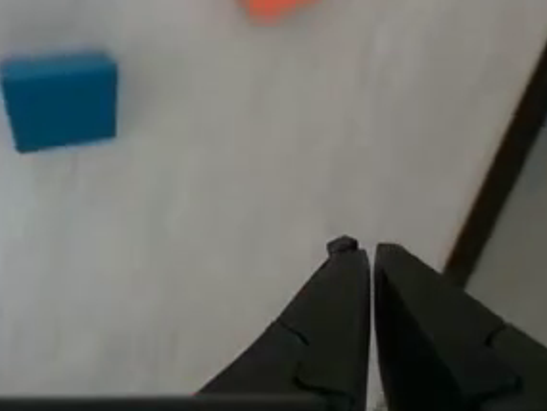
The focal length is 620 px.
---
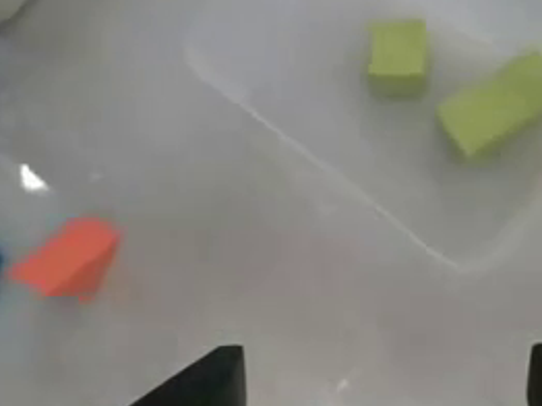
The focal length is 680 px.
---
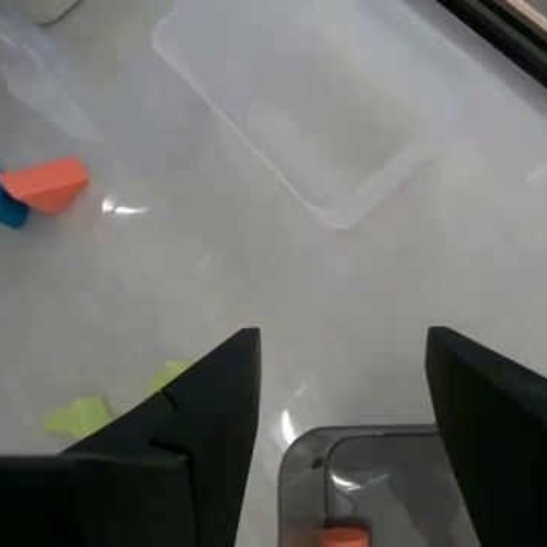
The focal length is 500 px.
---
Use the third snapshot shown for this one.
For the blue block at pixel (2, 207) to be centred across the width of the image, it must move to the right.
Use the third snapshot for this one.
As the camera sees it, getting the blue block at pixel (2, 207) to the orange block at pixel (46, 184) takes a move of 3.6 cm to the right, 1.6 cm up and 0.6 cm back.
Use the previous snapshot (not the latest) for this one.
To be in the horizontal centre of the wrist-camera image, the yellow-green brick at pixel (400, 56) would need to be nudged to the left.
